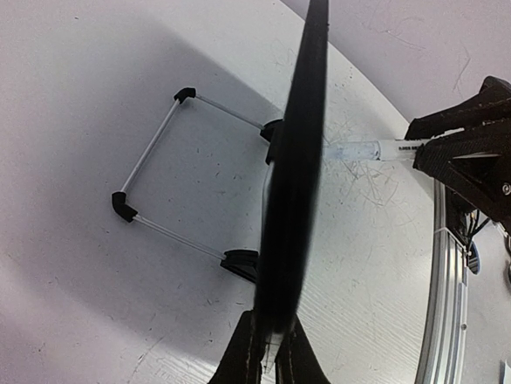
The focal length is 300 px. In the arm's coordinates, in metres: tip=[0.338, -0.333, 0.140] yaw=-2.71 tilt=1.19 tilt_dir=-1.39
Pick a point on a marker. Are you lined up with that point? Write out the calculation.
Marker: at (366, 150)
Where the gripper would land, going straight down: (170, 339)
Offset right in the image ≈ 0.033 m
Offset up in the image ≈ 0.073 m
Image right, in the arm's axes = (cos(yaw), sin(yaw)) = (cos(-2.71), sin(-2.71)) = (-0.908, -0.418)
Image up, in the arm's axes = (-sin(yaw), cos(yaw)) = (0.418, -0.908)
Move = offset right · image right + offset up · image up = 0.033 · (-0.908, -0.418) + 0.073 · (0.418, -0.908) = (0.001, -0.080) m
Goal = tip + move = (0.338, -0.333) + (0.001, -0.080) = (0.339, -0.413) m
Length of the move = √(0.001² + (-0.080)²) = 0.080 m
Lined up (within 0.02 m)? 0.080 ≥ 0.02, so no
